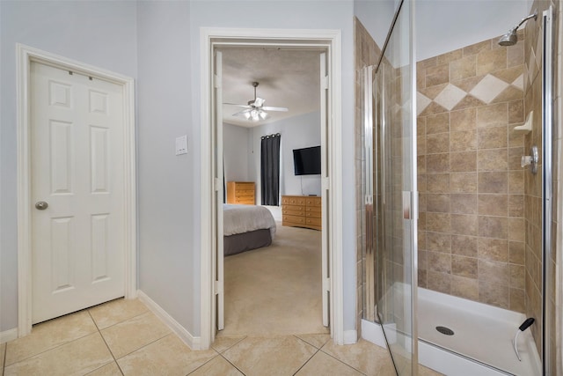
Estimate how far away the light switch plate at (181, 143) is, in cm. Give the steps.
Edges: (181, 135), (181, 154)
Actual span ≈ 12.6 cm
Span in the image = 154 − 135 = 19 px
Focal length ≈ 240 px
Depth = focal length × actual span ÷ span in the image = 240 × 12.6 ÷ 19 = 159.2 cm
